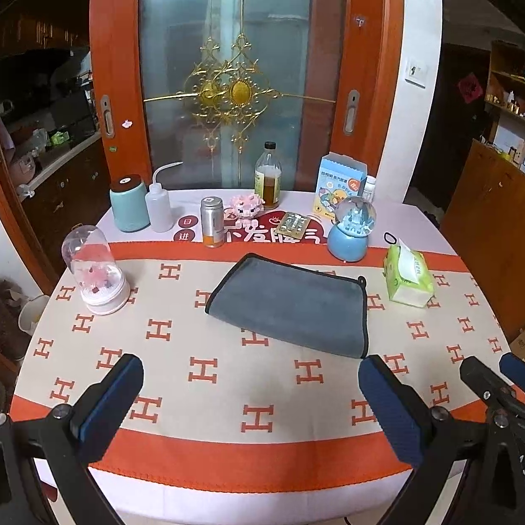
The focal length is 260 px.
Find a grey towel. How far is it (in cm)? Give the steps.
Pixel: (291, 308)
Edges: (215, 288), (366, 319)
Apparent size = sqrt((366 - 215)^2 + (319 - 288)^2) = 154 px
True size: about 30.0 cm
Distance = focal length * true size / apparent size = 260 * 30.0 / 154 = 50.6 cm
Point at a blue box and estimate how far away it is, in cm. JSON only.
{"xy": [339, 184], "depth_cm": 63.2}
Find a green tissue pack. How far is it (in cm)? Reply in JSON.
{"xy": [407, 278], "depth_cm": 47.0}
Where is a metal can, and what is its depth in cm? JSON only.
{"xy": [213, 221], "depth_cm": 56.2}
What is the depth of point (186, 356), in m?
0.414
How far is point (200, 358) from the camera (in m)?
0.414
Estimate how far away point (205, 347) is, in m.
0.429
